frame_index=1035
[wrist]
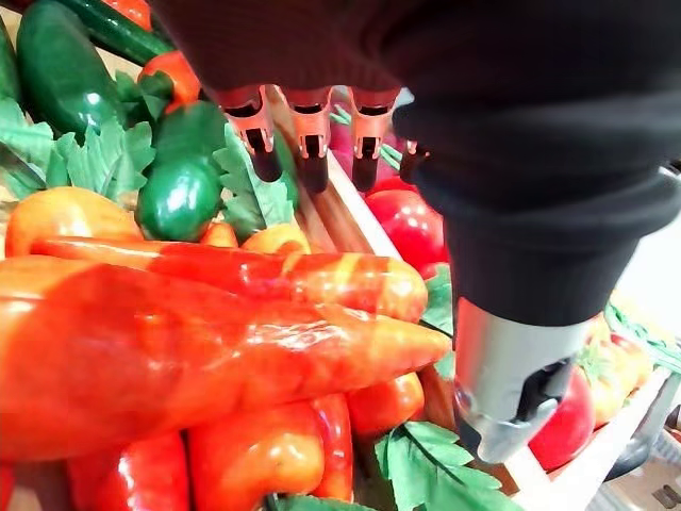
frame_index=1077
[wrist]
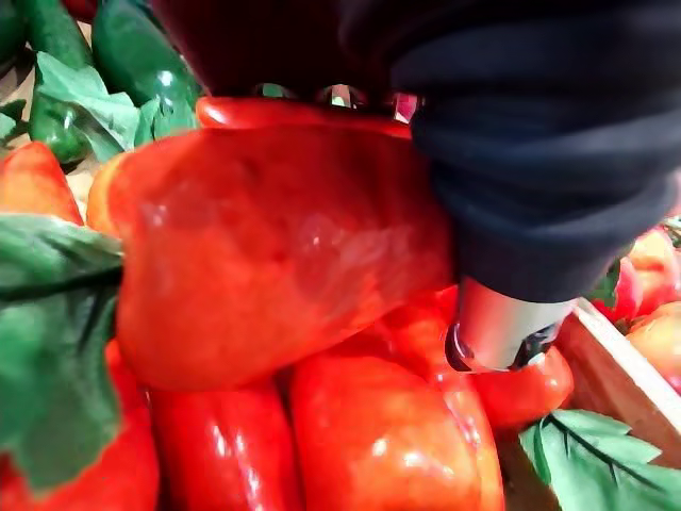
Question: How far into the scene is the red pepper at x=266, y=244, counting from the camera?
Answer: 6.2 cm.

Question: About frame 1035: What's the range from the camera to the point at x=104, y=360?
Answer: 7.1 cm.

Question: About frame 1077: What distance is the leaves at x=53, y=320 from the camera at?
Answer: 5.8 cm.

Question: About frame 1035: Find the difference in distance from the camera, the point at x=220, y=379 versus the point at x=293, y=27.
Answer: 2.0 cm.

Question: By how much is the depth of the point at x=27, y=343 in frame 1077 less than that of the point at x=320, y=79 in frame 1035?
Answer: 2.4 cm.

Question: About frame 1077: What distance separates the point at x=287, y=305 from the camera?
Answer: 6.4 cm.

